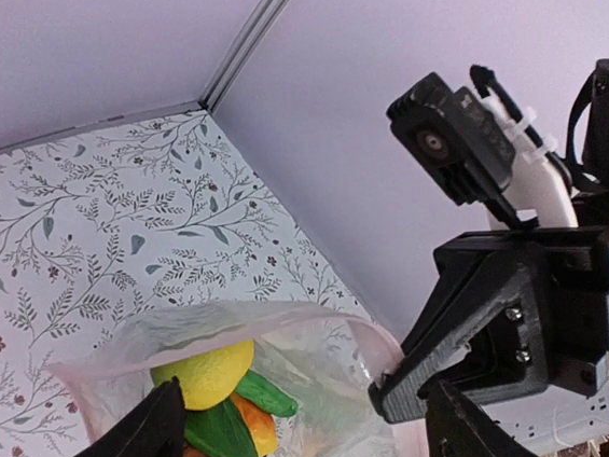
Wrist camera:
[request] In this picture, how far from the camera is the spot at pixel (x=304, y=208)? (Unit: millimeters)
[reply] 697
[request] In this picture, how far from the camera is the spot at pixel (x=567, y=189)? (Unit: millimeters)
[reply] 132
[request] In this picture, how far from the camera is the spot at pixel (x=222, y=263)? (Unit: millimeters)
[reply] 507
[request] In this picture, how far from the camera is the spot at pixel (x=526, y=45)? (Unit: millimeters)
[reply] 406
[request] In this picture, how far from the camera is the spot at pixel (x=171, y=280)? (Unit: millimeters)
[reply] 444
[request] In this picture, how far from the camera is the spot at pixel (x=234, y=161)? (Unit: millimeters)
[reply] 640
